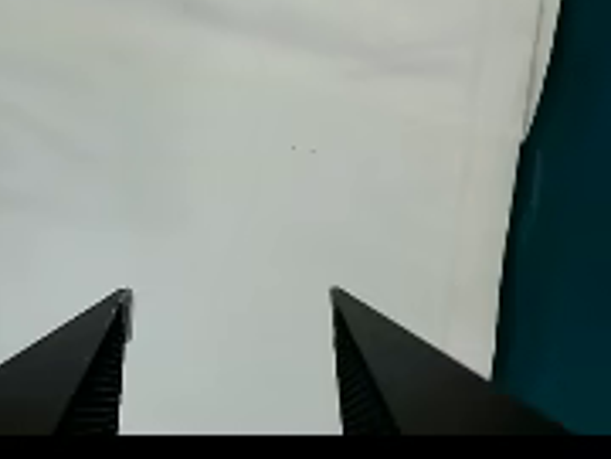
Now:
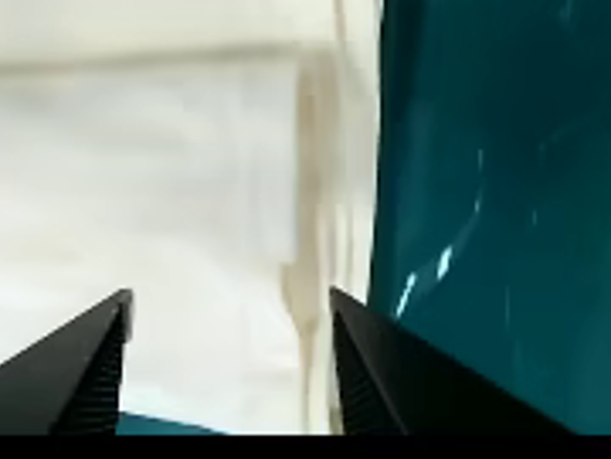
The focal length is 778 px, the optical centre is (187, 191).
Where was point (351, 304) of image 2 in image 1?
on the gripper
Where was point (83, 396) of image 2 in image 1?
on the gripper
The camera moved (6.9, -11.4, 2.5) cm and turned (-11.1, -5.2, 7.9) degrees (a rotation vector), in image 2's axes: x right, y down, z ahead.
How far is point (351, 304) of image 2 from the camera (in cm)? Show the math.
Same point in image 1: it moves with the camera, so can't triangulate
Depth by eye ≈ 15.5 cm
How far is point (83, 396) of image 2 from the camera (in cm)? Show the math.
Same point in image 1: it moves with the camera, so can't triangulate
Depth by eye ≈ 13.3 cm
